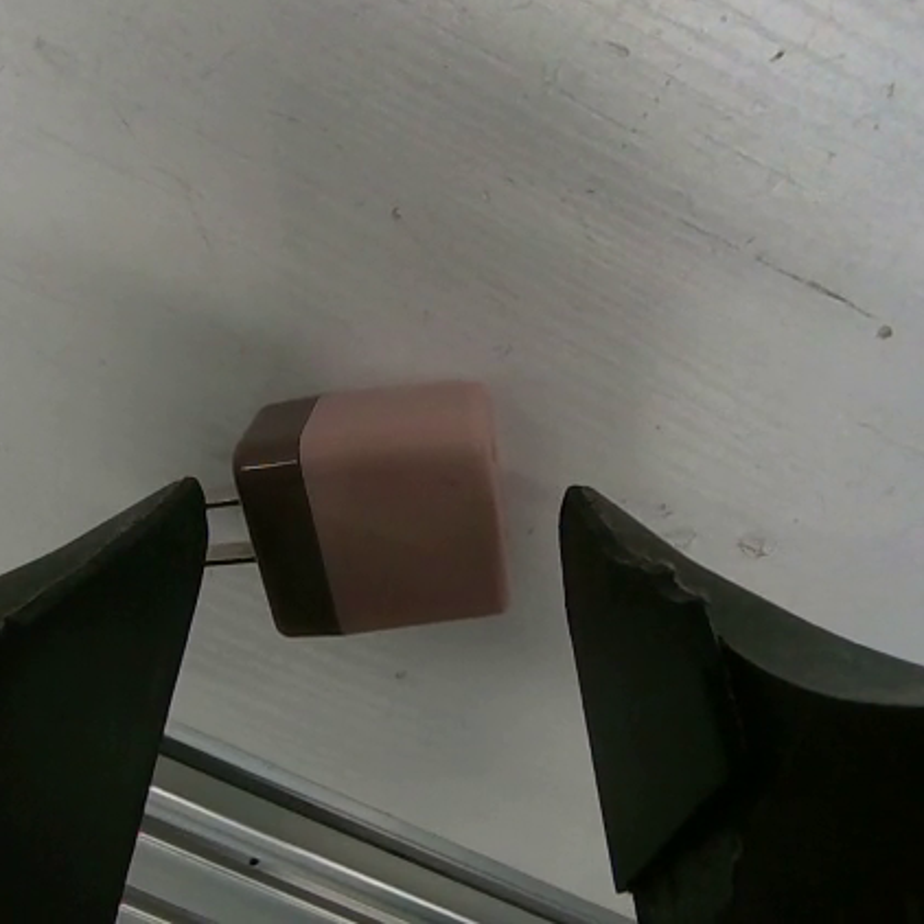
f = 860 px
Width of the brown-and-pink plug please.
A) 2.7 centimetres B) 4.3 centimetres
B)
